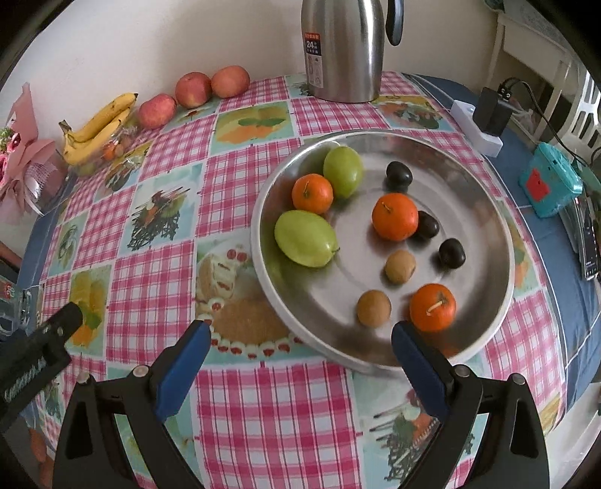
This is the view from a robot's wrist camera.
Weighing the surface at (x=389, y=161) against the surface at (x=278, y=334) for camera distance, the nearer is the surface at (x=278, y=334).
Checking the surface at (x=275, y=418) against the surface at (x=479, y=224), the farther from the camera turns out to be the surface at (x=479, y=224).
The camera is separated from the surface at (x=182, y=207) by 0.235 m.
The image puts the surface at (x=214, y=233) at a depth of 0.214 m.
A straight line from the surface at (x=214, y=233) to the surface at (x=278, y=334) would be 0.115 m long.
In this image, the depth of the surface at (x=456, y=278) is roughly 0.169 m.
